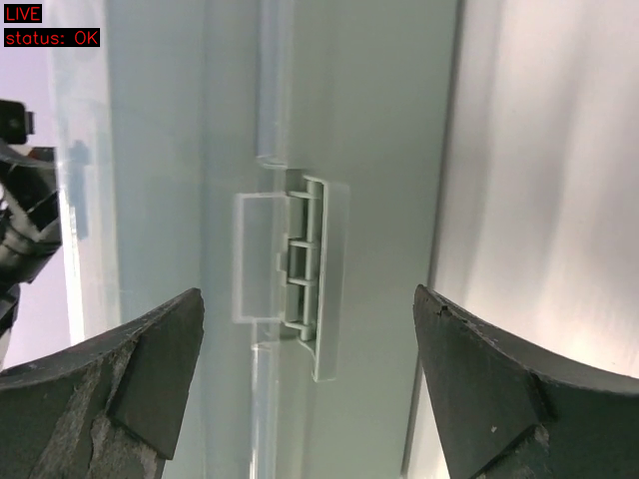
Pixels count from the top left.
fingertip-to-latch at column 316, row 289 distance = 5.2 centimeters
